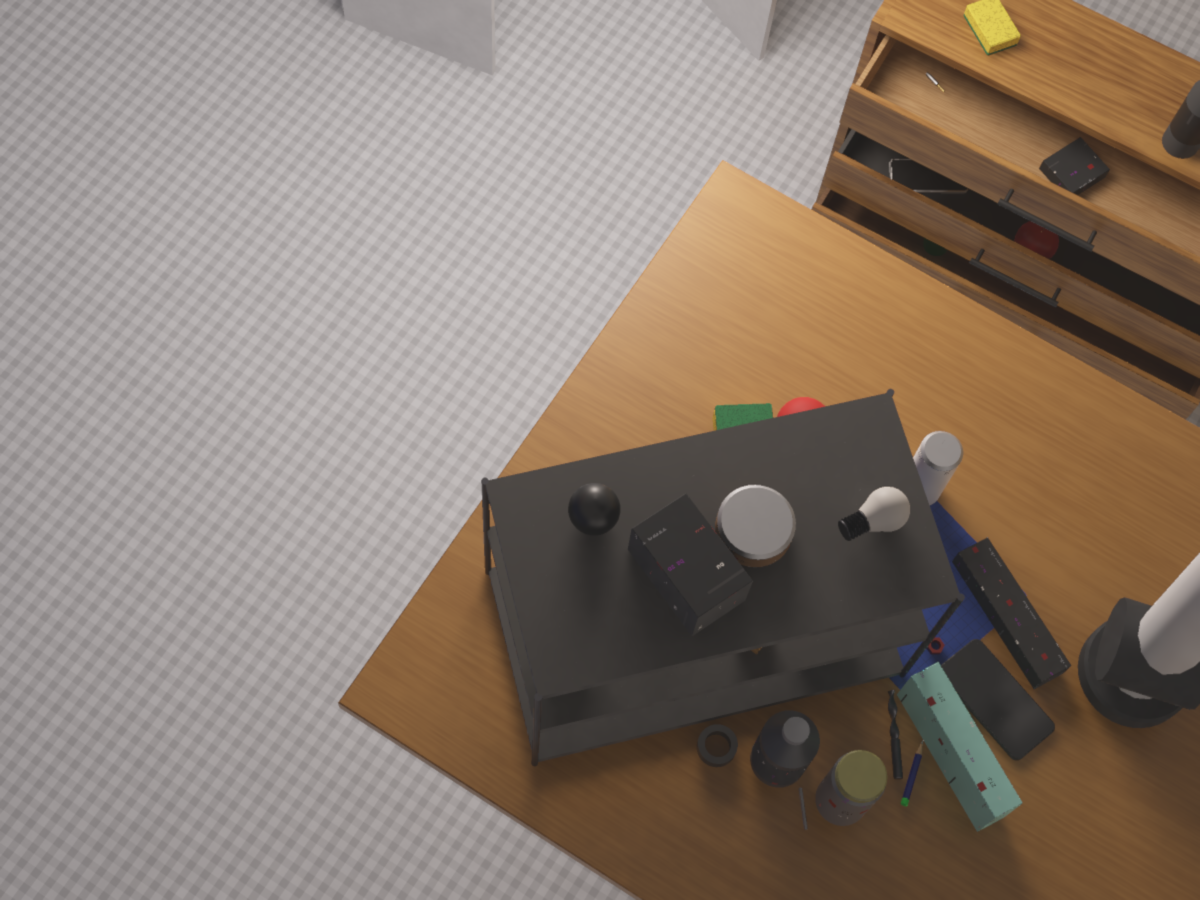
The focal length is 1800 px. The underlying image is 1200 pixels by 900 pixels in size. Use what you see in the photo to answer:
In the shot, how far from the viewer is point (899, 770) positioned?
219.0cm

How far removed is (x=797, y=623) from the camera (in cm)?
193.5

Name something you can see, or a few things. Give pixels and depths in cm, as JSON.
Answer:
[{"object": "box", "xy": [958, 747], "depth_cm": 212.5}, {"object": "can", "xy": [756, 525], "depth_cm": 193.8}]

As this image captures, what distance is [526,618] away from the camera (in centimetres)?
192.3

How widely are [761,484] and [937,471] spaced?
32.5cm

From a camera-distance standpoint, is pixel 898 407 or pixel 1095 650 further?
pixel 898 407

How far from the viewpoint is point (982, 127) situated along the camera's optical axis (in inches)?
119.64

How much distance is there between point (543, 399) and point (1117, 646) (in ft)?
4.83

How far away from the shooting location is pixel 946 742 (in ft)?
7.02

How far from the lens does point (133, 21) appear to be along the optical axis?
11.973 ft

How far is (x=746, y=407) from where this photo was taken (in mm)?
2338

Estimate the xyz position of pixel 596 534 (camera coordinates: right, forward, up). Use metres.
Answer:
(-0.004, 1.935, -0.091)

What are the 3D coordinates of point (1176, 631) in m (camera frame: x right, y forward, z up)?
(0.652, 2.040, -0.205)

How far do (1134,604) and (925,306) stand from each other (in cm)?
51.7

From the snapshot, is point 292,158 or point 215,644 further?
point 292,158

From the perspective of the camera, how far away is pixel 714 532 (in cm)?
189.7

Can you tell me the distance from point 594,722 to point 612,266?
146.6cm

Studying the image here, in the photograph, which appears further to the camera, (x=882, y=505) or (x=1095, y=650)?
(x=1095, y=650)
